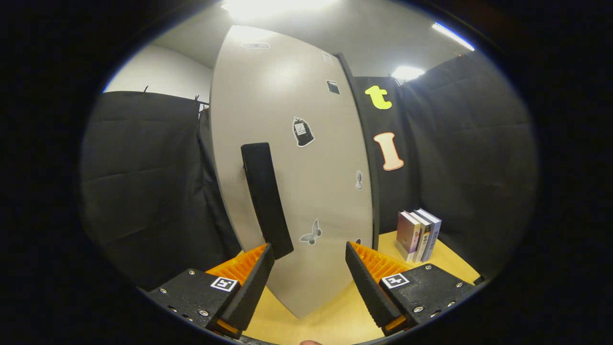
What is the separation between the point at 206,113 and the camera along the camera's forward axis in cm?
103.2

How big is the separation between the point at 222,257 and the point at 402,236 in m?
1.19

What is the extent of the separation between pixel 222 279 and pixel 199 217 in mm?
1101

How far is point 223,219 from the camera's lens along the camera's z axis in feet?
3.20

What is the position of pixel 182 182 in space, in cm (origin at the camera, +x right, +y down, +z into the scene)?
(-87.3, 3.2, 81.1)

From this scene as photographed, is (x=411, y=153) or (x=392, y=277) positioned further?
(x=411, y=153)

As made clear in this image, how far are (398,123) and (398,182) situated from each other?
52.8cm

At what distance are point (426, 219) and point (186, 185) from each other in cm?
135.8

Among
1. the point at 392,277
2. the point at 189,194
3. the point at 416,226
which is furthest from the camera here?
the point at 189,194

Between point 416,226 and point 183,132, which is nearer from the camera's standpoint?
point 416,226

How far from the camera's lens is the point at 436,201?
859 mm

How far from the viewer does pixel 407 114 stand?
3.277ft

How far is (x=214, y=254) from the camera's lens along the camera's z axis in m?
0.86

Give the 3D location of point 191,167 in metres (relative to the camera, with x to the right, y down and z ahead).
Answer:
(-0.864, -0.090, 0.898)

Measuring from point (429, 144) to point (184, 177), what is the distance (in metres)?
1.76

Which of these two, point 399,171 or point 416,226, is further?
point 399,171

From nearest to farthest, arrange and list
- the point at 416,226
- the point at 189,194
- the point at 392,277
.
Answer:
the point at 392,277, the point at 416,226, the point at 189,194

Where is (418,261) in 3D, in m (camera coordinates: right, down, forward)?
(0.475, 0.418, 0.467)

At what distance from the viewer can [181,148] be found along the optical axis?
83.1 centimetres

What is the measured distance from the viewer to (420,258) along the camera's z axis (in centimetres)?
46.4

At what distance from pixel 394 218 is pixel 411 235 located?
619mm

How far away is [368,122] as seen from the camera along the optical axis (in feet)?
3.44

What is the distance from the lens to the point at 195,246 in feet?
2.50
